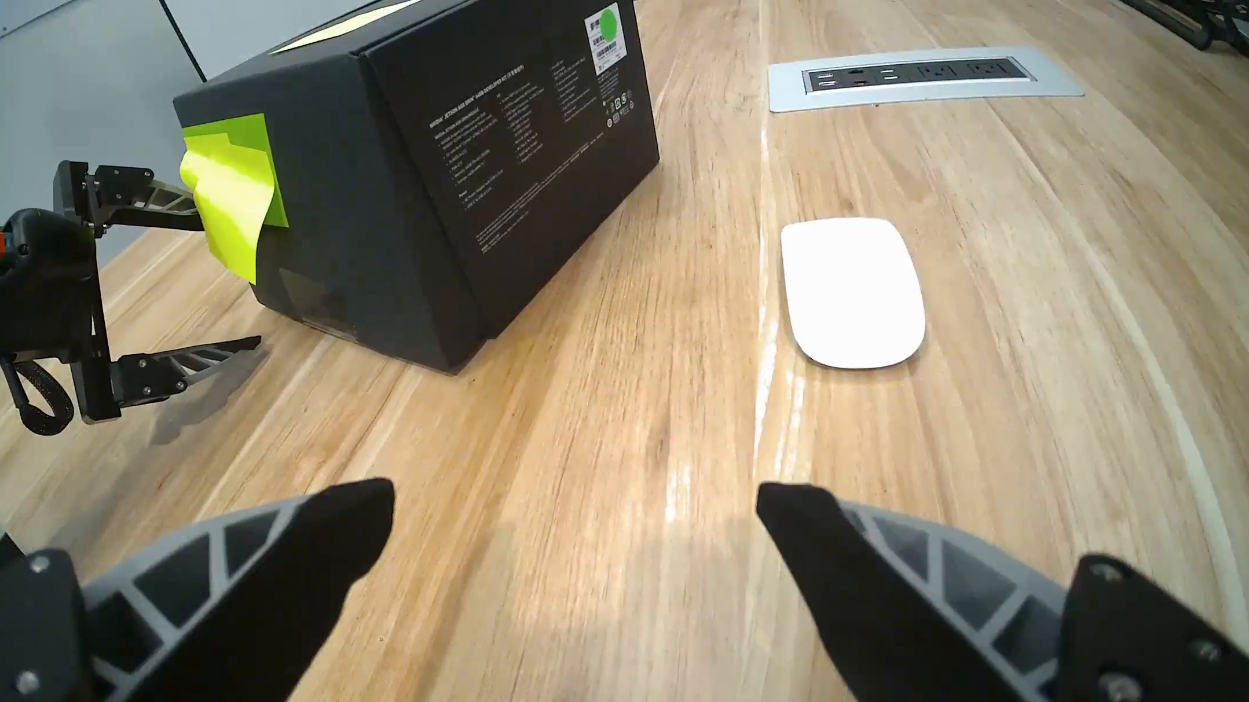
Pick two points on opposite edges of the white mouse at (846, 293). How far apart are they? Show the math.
True span: about 6.0 cm
Endpoints: (786, 300), (919, 285)
Span in pixels = sqrt((919 - 786)^2 + (300 - 285)^2) = 134 px
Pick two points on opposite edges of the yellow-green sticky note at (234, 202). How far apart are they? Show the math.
True span: about 9.5 cm
Endpoints: (216, 121), (252, 283)
Span in pixels = sqrt((252 - 216)^2 + (283 - 121)^2) = 166 px
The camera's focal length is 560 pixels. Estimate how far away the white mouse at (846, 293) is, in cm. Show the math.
Distance from the camera = focal length * true span / span in pixels = 560 * 6.0 / 134 = 25.1 cm
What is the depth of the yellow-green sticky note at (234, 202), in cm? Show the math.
Distance from the camera = focal length * true span / span in pixels = 560 * 9.5 / 166 = 32.0 cm
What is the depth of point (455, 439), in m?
0.26
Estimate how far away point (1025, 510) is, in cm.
16.5
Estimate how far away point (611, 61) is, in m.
0.34
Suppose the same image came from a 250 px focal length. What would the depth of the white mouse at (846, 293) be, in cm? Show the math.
Distance from the camera = focal length * true span / span in pixels = 250 * 6.0 / 134 = 11.2 cm
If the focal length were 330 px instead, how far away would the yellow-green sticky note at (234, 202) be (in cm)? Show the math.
Distance from the camera = focal length * true span / span in pixels = 330 * 9.5 / 166 = 18.9 cm
